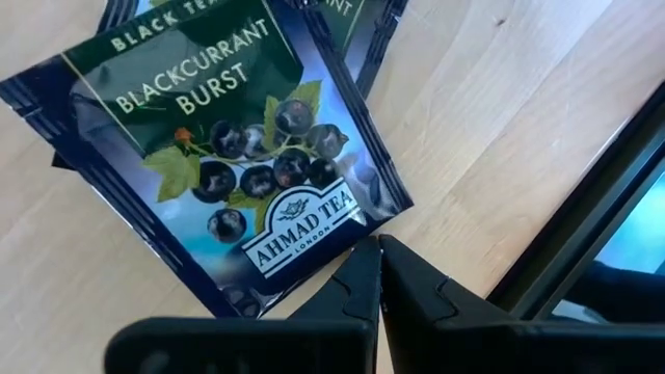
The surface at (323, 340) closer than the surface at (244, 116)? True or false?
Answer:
true
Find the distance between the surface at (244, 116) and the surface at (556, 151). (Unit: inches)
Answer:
4.5 inches
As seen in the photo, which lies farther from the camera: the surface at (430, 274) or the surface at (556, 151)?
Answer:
the surface at (556, 151)
